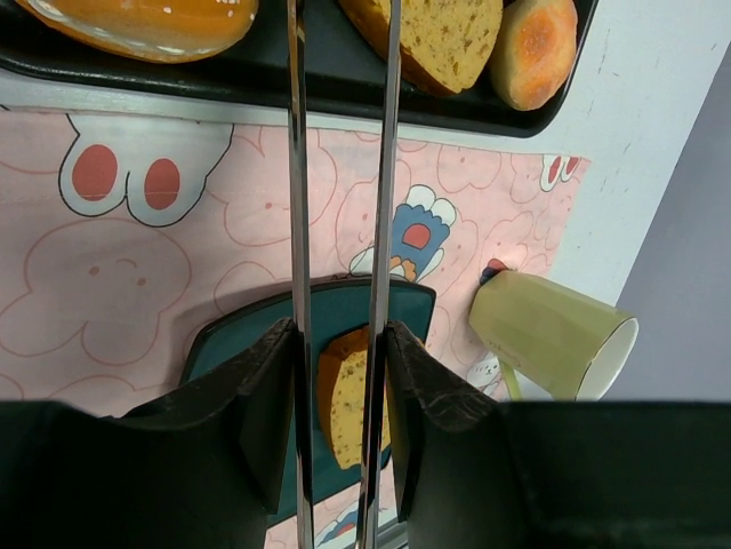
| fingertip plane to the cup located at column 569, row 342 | 3.3 in |
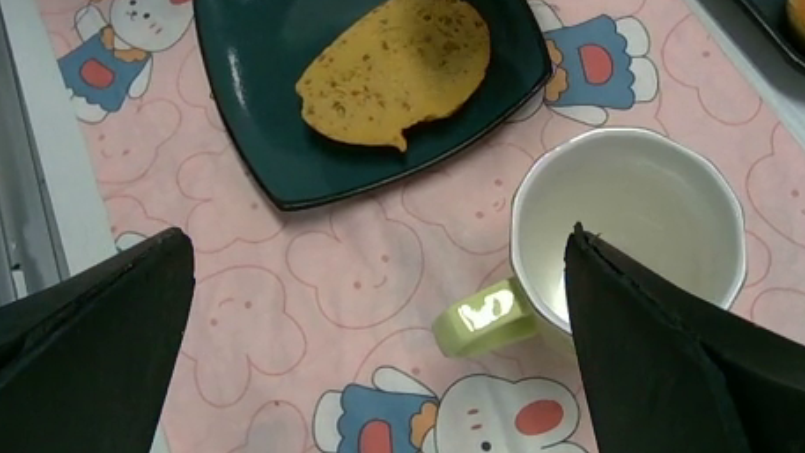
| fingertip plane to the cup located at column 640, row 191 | 2.9 in |
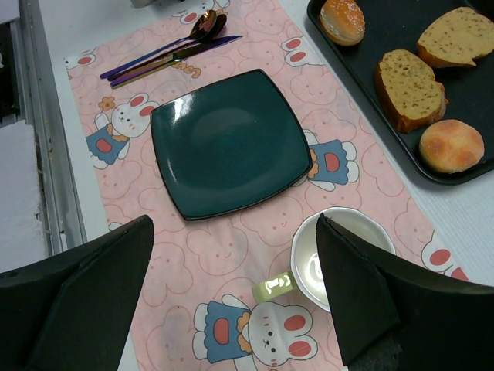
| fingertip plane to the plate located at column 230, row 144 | 8.3 in |
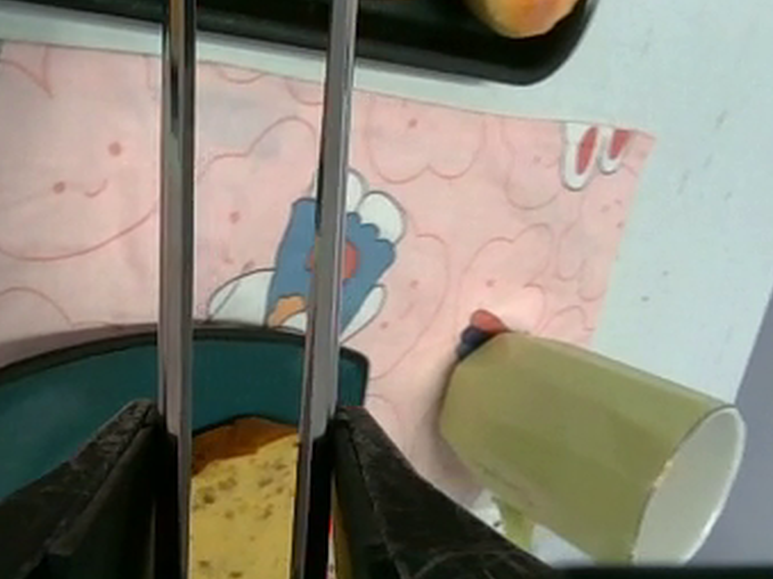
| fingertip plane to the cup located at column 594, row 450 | 4.0 in |
